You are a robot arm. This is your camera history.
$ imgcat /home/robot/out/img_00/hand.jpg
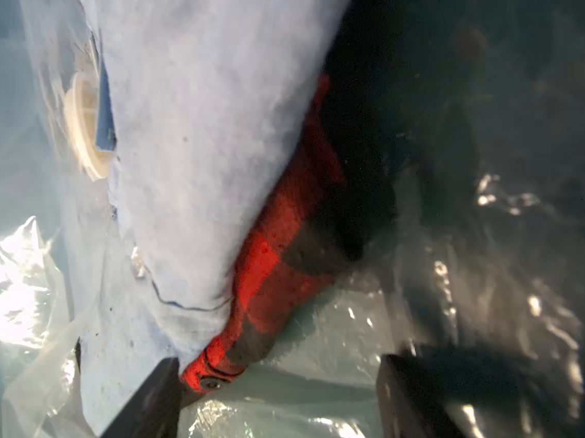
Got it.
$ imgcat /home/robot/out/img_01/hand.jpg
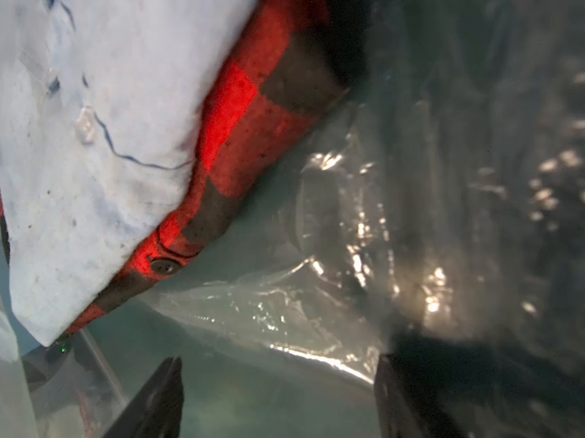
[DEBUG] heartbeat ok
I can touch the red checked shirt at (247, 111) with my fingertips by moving six millimetres left, sixty-eight millimetres up and sixteen millimetres forward.
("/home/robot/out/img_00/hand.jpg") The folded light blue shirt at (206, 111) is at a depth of seventy-seven millimetres.
